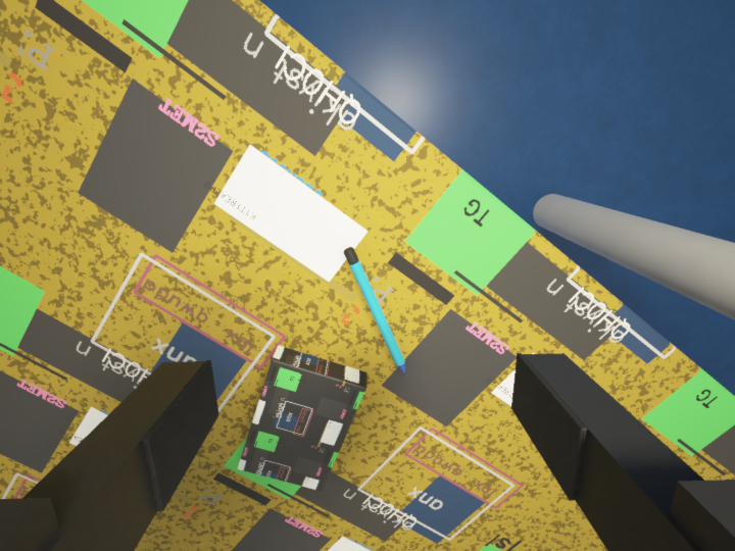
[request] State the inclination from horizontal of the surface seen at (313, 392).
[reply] 0°
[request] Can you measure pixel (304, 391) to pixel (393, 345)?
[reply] 68 mm
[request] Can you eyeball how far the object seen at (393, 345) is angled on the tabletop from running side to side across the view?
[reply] 67°
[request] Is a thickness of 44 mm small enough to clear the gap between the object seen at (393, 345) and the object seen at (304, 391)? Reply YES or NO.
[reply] NO
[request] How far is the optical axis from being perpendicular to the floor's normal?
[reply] 70°
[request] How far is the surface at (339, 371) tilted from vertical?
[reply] 0°
